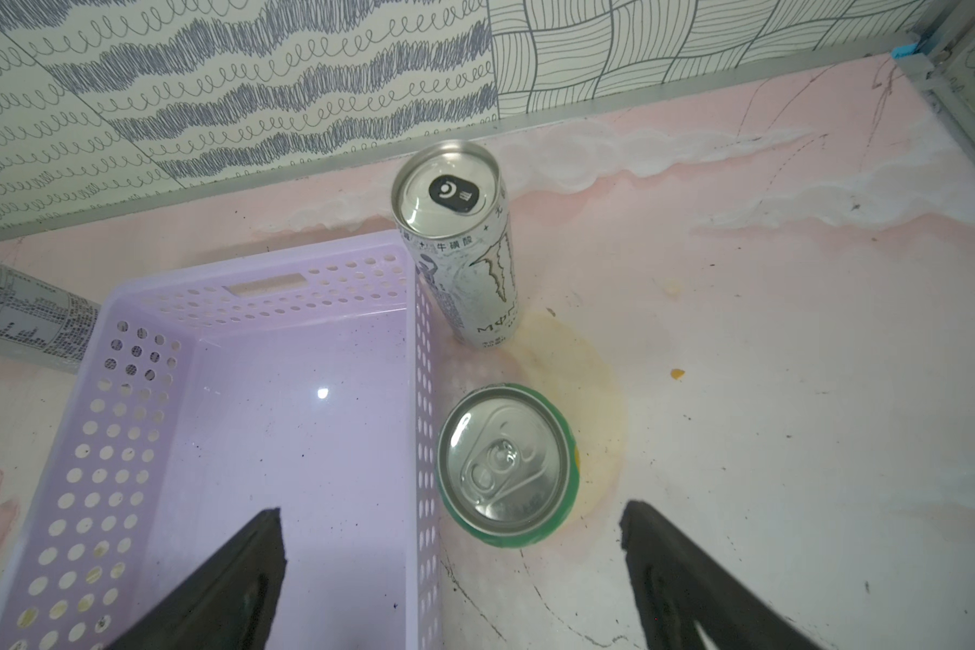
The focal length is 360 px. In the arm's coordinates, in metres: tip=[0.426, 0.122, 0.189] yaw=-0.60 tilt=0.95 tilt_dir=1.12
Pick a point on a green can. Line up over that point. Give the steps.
Green can: pixel (507, 452)
Spot straight below the gripper: (481, 523)
Offset right in the picture ≈ 0.011 m
Offset up in the picture ≈ 0.025 m
Picture right, in the arm's axes = (cos(yaw), sin(yaw)) = (cos(-0.60), sin(-0.60)) = (0.825, -0.565)
Picture up, in the arm's axes = (-sin(yaw), cos(yaw)) = (0.565, 0.825)
Move = offset right × picture right + offset up × picture up = 0.011 × (0.825, -0.565) + 0.025 × (0.565, 0.825) = (0.023, 0.014) m
New position = tip + move = (0.426, 0.122) + (0.023, 0.014) = (0.449, 0.136) m
Distance to move = √(0.023² + 0.014²) = 0.027 m
Lined up before the move (within 0.02 m)? 0.027 ≥ 0.02, so no
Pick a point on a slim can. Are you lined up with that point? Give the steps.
Slim can: pixel (449, 204)
Spot straight below the gripper: (481, 523)
Offset right in the picture ≈ -0.006 m
Offset up in the picture ≈ 0.122 m
Picture right, in the arm's axes = (cos(yaw), sin(yaw)) = (cos(-0.60), sin(-0.60)) = (0.825, -0.565)
Picture up, in the arm's axes = (-sin(yaw), cos(yaw)) = (0.565, 0.825)
Move = offset right × picture right + offset up × picture up = -0.006 × (0.825, -0.565) + 0.122 × (0.565, 0.825) = (0.064, 0.104) m
New position = tip + move = (0.426, 0.122) + (0.064, 0.104) = (0.490, 0.226) m
Distance to move = √(0.064² + 0.104²) = 0.122 m
Lined up (within 0.02 m)? 0.122 ≥ 0.02, so no
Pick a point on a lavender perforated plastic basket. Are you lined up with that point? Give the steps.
Lavender perforated plastic basket: pixel (251, 398)
Spot straight below the gripper: (481, 523)
Offset right in the picture ≈ -0.214 m
Offset up in the picture ≈ 0.088 m
Picture right, in the arm's axes = (cos(yaw), sin(yaw)) = (cos(-0.60), sin(-0.60)) = (0.825, -0.565)
Picture up, in the arm's axes = (-sin(yaw), cos(yaw)) = (0.565, 0.825)
Move = offset right × picture right + offset up × picture up = -0.214 × (0.825, -0.565) + 0.088 × (0.565, 0.825) = (-0.127, 0.194) m
New position = tip + move = (0.426, 0.122) + (-0.127, 0.194) = (0.299, 0.316) m
Distance to move = √((-0.127)² + 0.194²) = 0.232 m
Lined up (within 0.02 m)? 0.232 ≥ 0.02, so no
